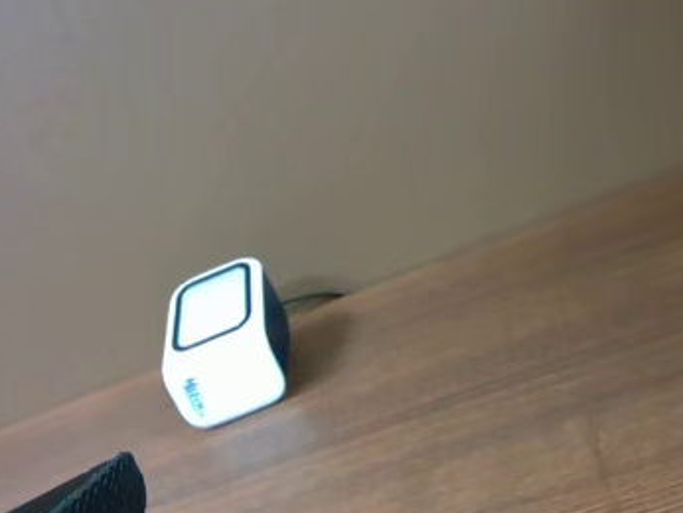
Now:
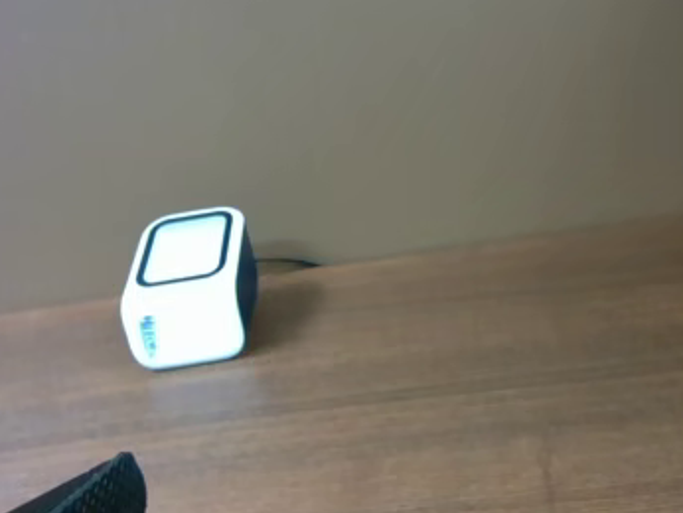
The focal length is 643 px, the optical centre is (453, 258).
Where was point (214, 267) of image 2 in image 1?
[242, 318]
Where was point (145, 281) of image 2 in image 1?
[180, 345]
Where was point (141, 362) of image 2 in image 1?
[193, 423]
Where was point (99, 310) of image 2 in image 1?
[148, 382]
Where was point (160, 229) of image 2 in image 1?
[186, 293]
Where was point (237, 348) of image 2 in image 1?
[280, 391]
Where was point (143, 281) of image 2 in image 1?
[178, 346]
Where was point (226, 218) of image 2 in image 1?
[244, 268]
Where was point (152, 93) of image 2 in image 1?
[151, 166]
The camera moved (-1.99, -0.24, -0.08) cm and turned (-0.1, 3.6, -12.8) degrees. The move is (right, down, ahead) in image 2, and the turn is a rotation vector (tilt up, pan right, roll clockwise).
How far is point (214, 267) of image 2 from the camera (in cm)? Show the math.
Same point in image 1: (242, 318)
Lens distortion: small
Without the rotation = (242, 318) rotated by (0.1, -3.6, 12.8) degrees = (188, 264)
Disparity in x = 188 − 214 = -26 px
Pixels from centre = 188 − 453 = -265 px
Depth = (focal length × move right − pixels from centre × move ahead) / disparity = (643 × (-1.99) − (-265) × (-0.08)) / (-26) = (-1279.57 − 21.2) / (-26) = -1300.77 / (-26) = 50.0 cm
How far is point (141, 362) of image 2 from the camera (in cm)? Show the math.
Same point in image 1: (193, 423)
Lens distortion: small
Without the rotation = (193, 423) rotated by (0.1, -3.6, 12.8) degrees = (114, 359)
Disparity in x = 114 − 141 = -27 px
Pixels from centre = 114 − 453 = -339 px
Depth = (focal length × move right − pixels from centre × move ahead) / disparity = (643 × (-1.99) − (-339) × (-0.08)) / (-27) = (-1279.57 − 27.12) / (-27) = -1306.69 / (-27) = 48.4 cm
